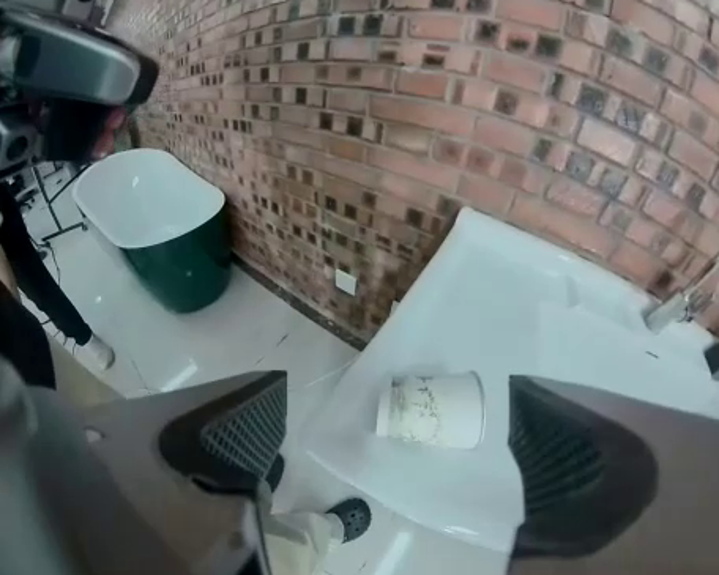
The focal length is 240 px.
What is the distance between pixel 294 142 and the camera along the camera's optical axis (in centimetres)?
65.2

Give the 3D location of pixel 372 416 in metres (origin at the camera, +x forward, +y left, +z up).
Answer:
(0.224, -0.011, -0.127)

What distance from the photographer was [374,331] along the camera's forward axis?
0.997 m

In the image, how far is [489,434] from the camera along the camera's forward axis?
0.231 meters

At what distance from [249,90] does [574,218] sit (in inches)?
39.74

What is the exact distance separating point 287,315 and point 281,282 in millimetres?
175

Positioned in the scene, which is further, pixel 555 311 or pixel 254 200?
pixel 254 200

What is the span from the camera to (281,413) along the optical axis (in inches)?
3.46

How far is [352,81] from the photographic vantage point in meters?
0.441

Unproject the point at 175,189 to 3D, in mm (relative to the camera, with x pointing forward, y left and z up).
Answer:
(1165, 1089, 529)

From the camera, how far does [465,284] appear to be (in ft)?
1.214

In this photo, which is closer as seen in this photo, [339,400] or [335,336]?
[339,400]

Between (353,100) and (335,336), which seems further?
(335,336)

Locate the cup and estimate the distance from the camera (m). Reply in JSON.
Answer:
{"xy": [431, 411], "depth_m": 0.183}

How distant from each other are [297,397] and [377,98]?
1.083 m

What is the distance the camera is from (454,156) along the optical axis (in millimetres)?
424

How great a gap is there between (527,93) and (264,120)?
2.520 feet

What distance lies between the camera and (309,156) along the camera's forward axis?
2.141 feet
